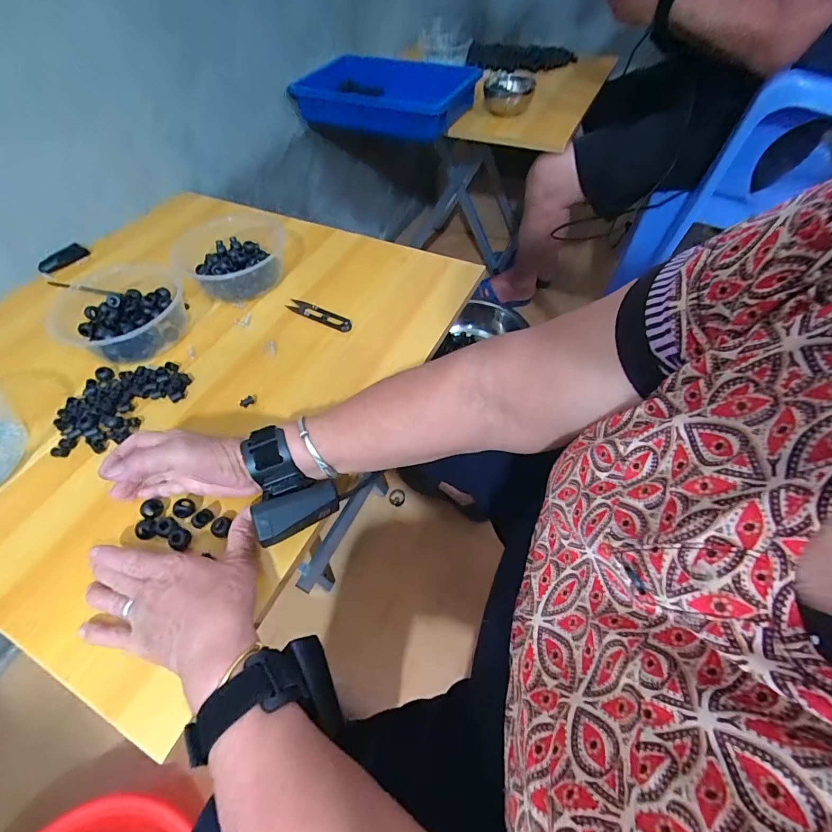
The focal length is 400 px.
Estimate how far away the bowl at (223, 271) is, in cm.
53.2
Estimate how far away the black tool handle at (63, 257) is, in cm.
58.1
